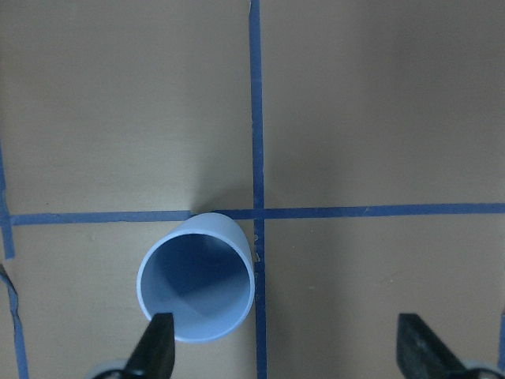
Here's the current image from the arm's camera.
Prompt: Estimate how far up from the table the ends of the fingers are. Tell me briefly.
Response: The tool tip's height over the table is 15.2 cm.

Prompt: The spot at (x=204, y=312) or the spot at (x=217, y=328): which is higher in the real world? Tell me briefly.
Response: The one that's higher is the spot at (x=217, y=328).

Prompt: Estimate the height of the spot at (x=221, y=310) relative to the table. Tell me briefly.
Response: Relative to the table, the height of the spot at (x=221, y=310) is 5.6 cm.

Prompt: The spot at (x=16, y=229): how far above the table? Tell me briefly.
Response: Relative to the table, the height of the spot at (x=16, y=229) is 0.0 cm.

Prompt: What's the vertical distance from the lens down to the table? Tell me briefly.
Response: The camera is 30.0 cm above the table.

